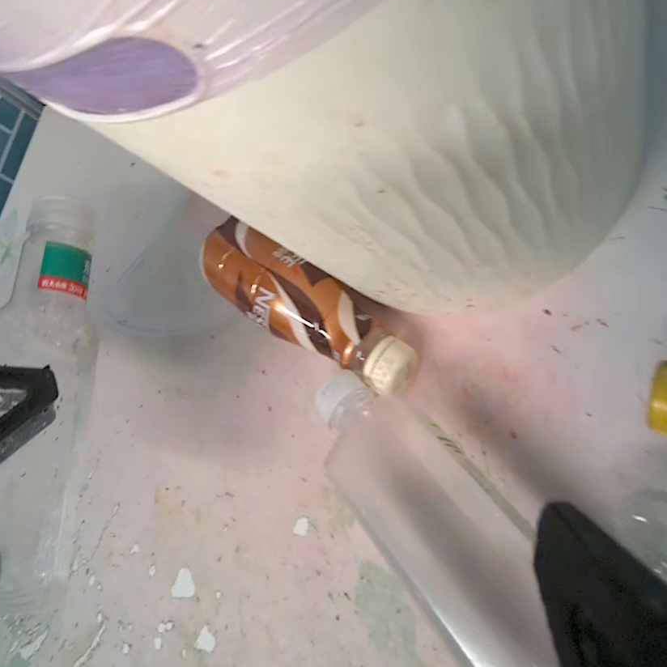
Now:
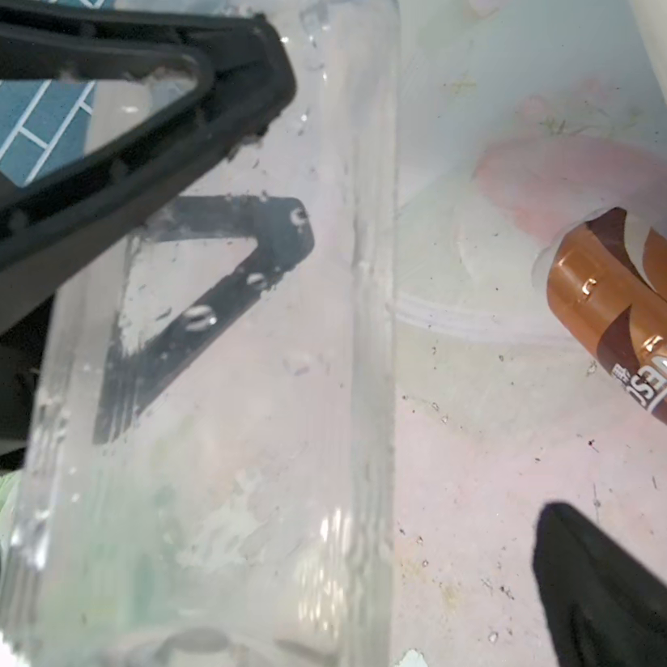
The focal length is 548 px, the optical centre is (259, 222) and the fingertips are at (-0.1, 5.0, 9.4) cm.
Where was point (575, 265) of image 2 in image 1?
[213, 255]
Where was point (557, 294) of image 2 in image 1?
[210, 278]
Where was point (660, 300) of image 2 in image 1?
[254, 263]
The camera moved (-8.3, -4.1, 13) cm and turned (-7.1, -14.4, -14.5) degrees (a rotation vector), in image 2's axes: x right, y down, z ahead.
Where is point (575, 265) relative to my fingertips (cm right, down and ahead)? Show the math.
In image 1: (213, 255)
Lens distortion: small
Corrected for the turn = (213, 255) rotated by (7.1, 14.4, 14.5) degrees = (352, 192)
Parallax in x = 352 - 575 = -223 px
Pixels from centre = 352 - 259 = 93 px
Depth = (focal length · move right - pixels from centre · move ahead) / parallax = (548 · (-8.3) - 93 · 13) / (-223) = (-4548.4 - 1209) / (-223) = -5757.4 / (-223) = 25.8 cm
Right of the camera ≈ 14.8 cm
Down from the camera ≈ 1.8 cm
Offset = (right, down, depth) - fingertips = (14.8, 1.8, 25.8) - (-0.1, 5.0, 9.4) = (14.9, -3.2, 16.4) cm
Between the fingers? no
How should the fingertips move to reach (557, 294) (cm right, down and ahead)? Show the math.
In image 1: (210, 278)
Lens distortion: small
Corrected for the turn = (210, 278) rotated by (7.1, 14.4, 14.5) degrees = (343, 214)
Parallax in x = 343 - 557 = -214 px
Pixels from centre = 343 - 259 = 84 px
Depth = (focal length · move right - pixels from centre · move ahead) / parallax = (548 · (-8.3) - 84 · 13) / (-214) = (-4548.4 - 1092) / (-214) = -5640.4 / (-214) = 26.4 cm
Right of the camera ≈ 14.3 cm
Down from the camera ≈ 3.2 cm
Offset = (right, down, depth) - fingertips = (14.3, 3.2, 26.4) - (-0.1, 5.0, 9.4) = (14.4, -1.8, 17.0) cm
Between the fingers? no
